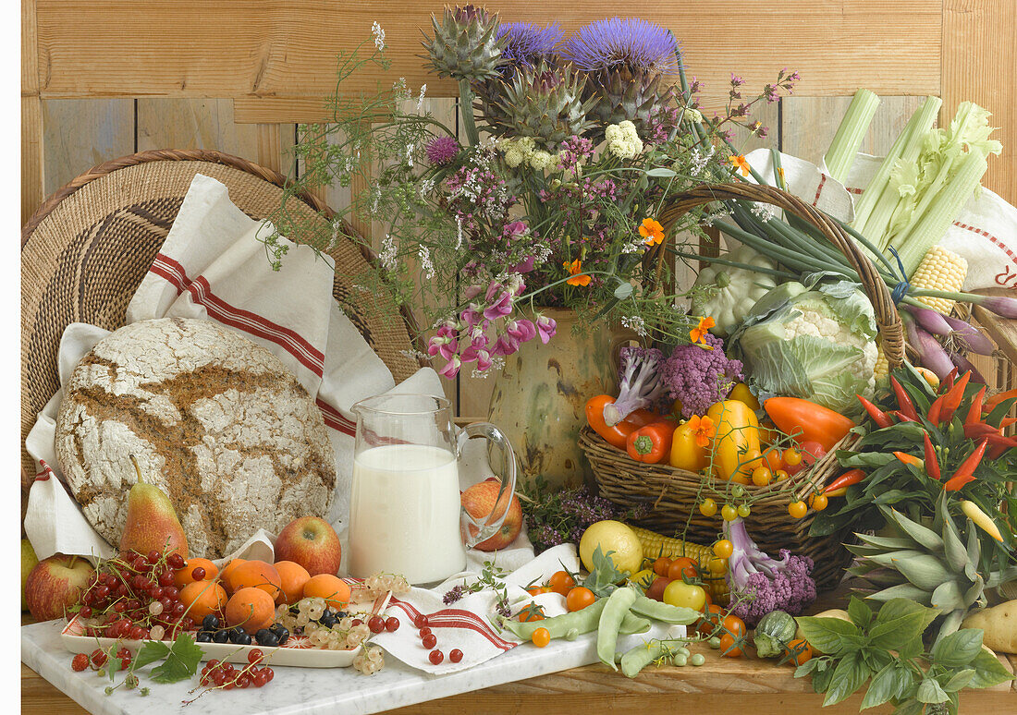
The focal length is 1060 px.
- What depth would a depth sensor at the camera report for the wildflower bouquet? Report lengths in centimetres.
= 117.8
- What's the depth of the white kitchen towel near <245, 306> in this frame? Report lengths in centimetres.
= 134.0
- which of the white ceramic dish and the loaf of rye bread near <194, 434> does the camera see from farther away
= loaf of rye bread
- How far is the spot at <979, 11> from me, looking through this camera? Report lengths in centimetres.
= 144.7
- What depth does the camera see the wicker basket near <772, 498> at? Report lengths in centimetres.
= 106.1
- What depth does the camera see the spot at <950, 171> at? Report lengths in centimetres.
= 135.2
